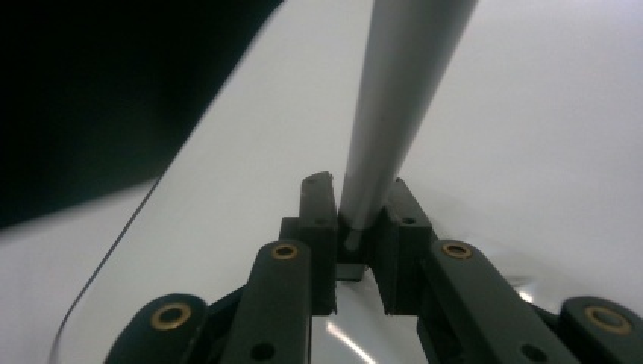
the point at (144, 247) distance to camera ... 0.20 meters
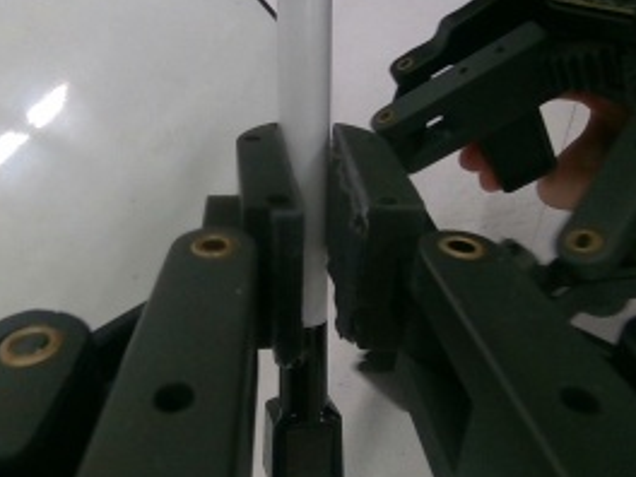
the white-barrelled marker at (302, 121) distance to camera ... 0.11 meters
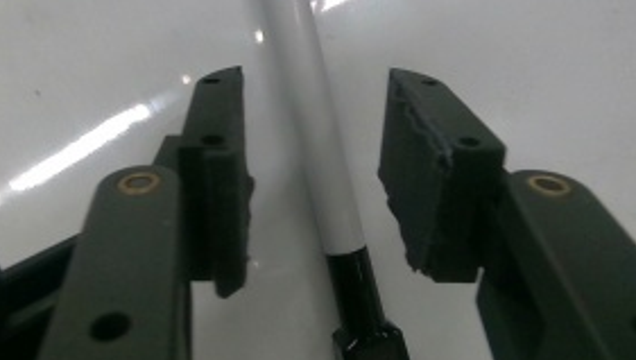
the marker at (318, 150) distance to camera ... 0.12 meters
